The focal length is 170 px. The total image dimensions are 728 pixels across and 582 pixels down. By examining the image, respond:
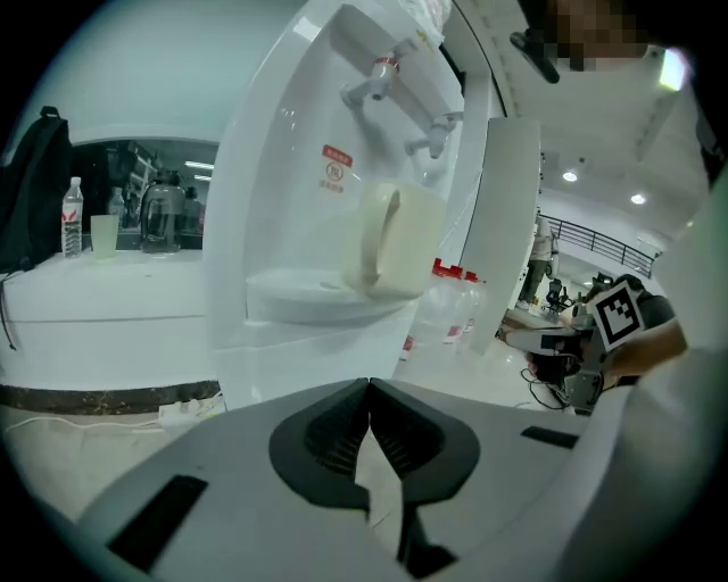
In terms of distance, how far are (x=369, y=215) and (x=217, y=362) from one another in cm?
15.7

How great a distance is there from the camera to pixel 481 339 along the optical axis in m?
1.050

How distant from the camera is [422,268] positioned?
13.8 centimetres

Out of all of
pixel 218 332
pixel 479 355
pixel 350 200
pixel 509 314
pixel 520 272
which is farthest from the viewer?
pixel 509 314

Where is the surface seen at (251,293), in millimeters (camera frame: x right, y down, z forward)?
(-81, 1, 109)

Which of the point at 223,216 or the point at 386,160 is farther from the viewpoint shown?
the point at 386,160

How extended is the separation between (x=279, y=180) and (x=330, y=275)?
0.100 metres

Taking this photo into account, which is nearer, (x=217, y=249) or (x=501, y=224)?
(x=217, y=249)

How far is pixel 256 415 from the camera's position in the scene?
60 mm

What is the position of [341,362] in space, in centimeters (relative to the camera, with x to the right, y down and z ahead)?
(-3.0, 8.9, 20.7)

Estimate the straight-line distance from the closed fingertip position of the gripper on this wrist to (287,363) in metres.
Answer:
0.095

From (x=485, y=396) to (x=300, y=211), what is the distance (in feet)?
3.270

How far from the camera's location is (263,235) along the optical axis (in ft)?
0.382

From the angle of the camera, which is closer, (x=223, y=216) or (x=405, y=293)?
(x=223, y=216)

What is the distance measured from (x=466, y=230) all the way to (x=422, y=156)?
1139 mm

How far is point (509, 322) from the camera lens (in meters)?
1.604

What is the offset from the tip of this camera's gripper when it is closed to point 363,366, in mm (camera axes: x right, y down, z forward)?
(-12, 60, 138)

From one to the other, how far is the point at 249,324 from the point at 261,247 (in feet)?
0.195

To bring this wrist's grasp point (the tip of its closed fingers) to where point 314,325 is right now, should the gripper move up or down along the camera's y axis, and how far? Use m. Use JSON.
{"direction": "up", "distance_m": 0.022}

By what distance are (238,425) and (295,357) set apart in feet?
0.347

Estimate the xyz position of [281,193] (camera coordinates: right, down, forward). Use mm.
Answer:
(-68, -80, 120)

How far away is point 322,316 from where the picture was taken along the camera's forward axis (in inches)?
5.71

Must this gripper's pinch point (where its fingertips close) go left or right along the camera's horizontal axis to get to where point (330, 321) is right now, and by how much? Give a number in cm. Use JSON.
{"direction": "left", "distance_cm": 4.1}

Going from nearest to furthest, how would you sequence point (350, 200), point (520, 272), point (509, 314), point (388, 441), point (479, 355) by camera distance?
point (388, 441)
point (350, 200)
point (520, 272)
point (479, 355)
point (509, 314)

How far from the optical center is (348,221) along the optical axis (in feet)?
0.574

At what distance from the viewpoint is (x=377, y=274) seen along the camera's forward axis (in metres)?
0.123

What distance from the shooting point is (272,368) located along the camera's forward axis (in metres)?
0.141
